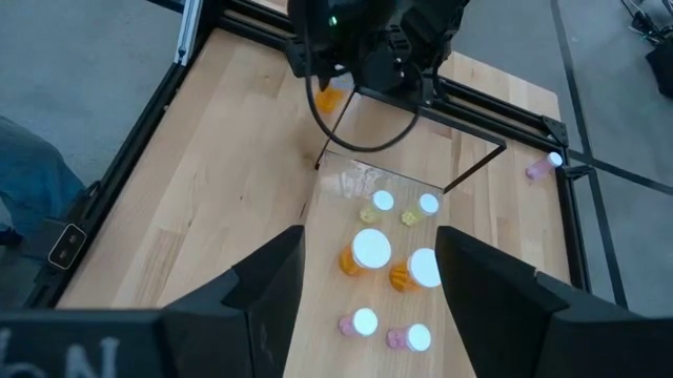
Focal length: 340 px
Q: What distance separates the point at (572,129) from the camera?
A: 2.19 m
Q: What distance separates the point at (631,59) from the camera?
A: 2.86 m
Q: What distance separates the point at (143,176) from the camera?
A: 0.45 m
Q: What distance separates the point at (588,116) from the camera?
A: 2.32 m
Q: What distance separates the point at (192,298) from the camera?
A: 0.06 m
Q: What distance separates the point at (150,20) from the camera?
A: 1.56 m
